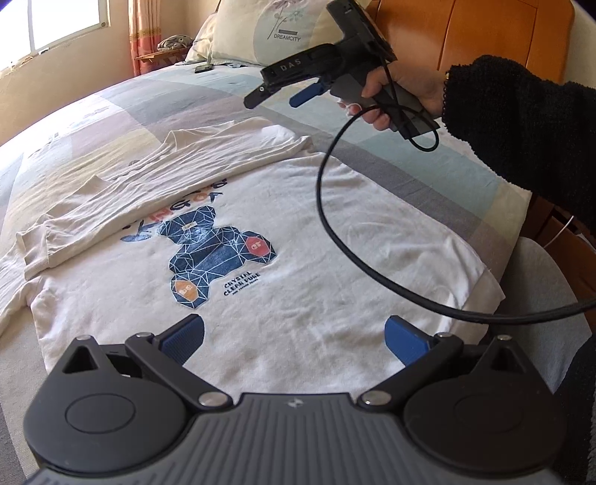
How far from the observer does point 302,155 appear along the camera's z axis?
14.80 inches

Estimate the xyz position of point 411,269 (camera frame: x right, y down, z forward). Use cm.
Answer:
(11.2, 1.7, 25.2)

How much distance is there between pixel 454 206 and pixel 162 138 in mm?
487

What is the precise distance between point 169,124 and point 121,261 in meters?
0.361

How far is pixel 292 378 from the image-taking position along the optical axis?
7.12 inches

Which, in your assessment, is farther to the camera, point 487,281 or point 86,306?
point 487,281

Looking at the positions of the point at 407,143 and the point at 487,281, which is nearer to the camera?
the point at 487,281

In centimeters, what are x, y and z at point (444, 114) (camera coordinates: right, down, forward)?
(16.5, -15.2, 24.8)

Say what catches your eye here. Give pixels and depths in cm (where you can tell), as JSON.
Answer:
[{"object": "white T-shirt", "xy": [298, 269], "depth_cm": 24.8}, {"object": "dark fuzzy sleeve", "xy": [522, 130]}, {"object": "doubled-up band", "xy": [156, 175]}, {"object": "checked bedspread", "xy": [391, 157], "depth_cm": 40.8}]

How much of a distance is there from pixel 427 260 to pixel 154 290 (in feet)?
0.861

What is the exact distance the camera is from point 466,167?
0.408 metres

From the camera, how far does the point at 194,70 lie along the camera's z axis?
3.225 feet

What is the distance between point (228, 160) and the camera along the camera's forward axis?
1.191 ft

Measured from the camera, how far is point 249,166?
1.152ft

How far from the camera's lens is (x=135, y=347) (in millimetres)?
81

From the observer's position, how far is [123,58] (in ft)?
5.011

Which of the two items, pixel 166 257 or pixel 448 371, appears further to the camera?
pixel 166 257

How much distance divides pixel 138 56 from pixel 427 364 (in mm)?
2539
